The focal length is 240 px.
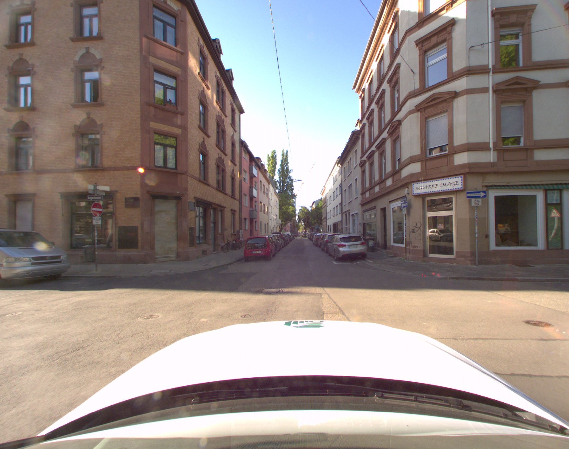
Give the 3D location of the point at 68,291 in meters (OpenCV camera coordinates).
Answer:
(-6.11, 1.89, 7.29)

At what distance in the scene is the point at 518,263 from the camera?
30.8 feet

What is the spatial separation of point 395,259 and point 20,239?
52.9 ft

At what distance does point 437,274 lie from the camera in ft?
27.9

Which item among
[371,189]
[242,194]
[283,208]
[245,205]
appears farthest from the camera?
[283,208]

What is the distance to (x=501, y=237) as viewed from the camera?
11060 mm

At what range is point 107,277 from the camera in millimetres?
9746

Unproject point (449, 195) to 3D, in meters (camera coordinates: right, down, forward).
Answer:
(7.63, -1.33, 10.61)

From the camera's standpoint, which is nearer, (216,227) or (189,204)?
(189,204)

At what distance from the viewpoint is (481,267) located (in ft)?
29.8

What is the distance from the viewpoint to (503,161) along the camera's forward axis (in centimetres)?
961

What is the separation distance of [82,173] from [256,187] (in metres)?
23.2

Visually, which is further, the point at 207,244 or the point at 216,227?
the point at 216,227

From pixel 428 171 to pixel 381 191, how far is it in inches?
189

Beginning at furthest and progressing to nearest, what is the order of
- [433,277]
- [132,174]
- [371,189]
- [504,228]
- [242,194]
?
[242,194], [371,189], [132,174], [504,228], [433,277]

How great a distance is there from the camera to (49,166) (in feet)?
44.0

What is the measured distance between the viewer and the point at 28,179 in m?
13.6

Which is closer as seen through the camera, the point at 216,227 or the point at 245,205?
the point at 216,227

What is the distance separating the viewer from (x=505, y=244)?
399 inches

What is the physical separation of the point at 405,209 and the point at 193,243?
38.5ft

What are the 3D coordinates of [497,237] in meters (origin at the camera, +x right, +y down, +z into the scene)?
(10.07, 0.59, 10.69)

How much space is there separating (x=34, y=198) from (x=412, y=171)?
19461mm

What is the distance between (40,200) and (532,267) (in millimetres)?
22827
